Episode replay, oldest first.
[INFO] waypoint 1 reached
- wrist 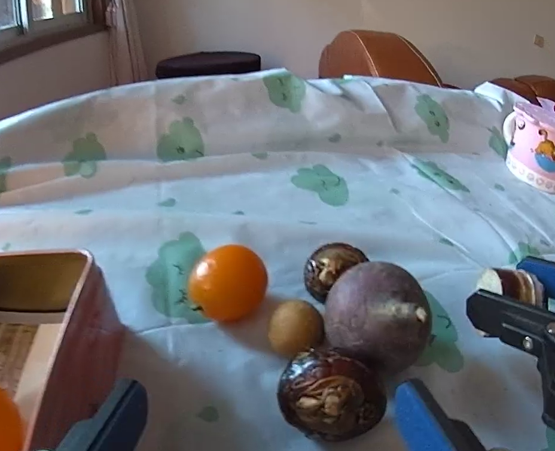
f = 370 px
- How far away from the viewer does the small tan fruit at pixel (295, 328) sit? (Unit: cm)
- Roughly 14.7 cm.
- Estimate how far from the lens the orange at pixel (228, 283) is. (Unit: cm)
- Roughly 16.3 cm.
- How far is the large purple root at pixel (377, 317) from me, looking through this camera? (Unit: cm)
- Roughly 12.8 cm.
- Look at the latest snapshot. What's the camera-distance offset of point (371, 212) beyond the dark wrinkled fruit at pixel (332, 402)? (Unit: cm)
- Roughly 15.2 cm.
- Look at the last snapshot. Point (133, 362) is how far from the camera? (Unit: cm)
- Roughly 14.9 cm.
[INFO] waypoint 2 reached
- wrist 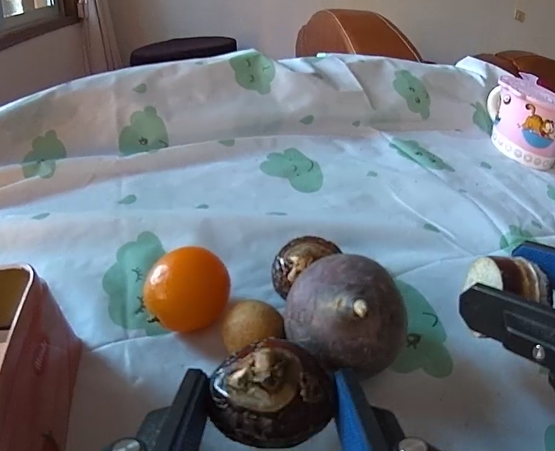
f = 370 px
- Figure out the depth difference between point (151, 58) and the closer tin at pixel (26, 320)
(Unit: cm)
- Roughly 159.7 cm.
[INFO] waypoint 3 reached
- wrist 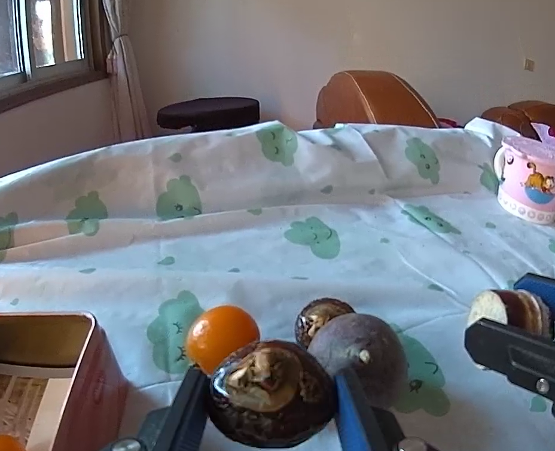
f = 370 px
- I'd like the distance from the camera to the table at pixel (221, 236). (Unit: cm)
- Roughly 30.6 cm.
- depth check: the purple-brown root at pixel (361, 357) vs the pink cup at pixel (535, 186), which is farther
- The pink cup.
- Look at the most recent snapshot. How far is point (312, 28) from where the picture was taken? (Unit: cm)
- Roughly 213.6 cm.
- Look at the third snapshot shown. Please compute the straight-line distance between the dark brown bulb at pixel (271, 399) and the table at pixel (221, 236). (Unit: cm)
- Roughly 22.1 cm.
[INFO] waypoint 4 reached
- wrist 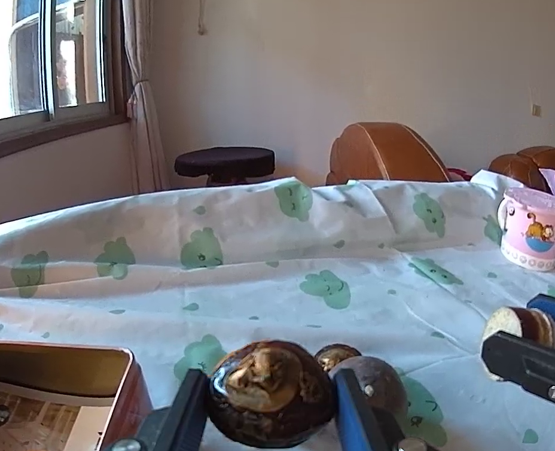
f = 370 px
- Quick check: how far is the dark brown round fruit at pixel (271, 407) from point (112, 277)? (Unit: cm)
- Roughly 27.3 cm.
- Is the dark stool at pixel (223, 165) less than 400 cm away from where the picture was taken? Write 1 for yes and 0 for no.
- 1
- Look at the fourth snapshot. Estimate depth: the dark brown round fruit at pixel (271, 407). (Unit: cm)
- Roughly 9.3 cm.
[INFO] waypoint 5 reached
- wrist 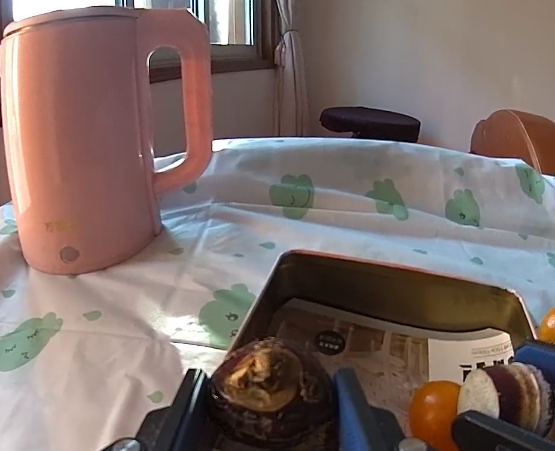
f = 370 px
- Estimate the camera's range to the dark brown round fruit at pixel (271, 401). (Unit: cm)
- Roughly 9.3 cm.
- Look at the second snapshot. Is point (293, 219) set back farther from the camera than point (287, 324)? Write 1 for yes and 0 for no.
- 1
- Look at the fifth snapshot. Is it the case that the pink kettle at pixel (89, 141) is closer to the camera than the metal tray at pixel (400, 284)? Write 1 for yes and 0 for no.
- 0
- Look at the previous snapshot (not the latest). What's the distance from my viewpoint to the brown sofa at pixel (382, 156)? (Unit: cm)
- Roughly 133.0 cm.
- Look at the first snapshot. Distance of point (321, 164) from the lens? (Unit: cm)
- Roughly 32.3 cm.
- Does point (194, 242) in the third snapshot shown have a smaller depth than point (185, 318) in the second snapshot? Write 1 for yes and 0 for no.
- 0
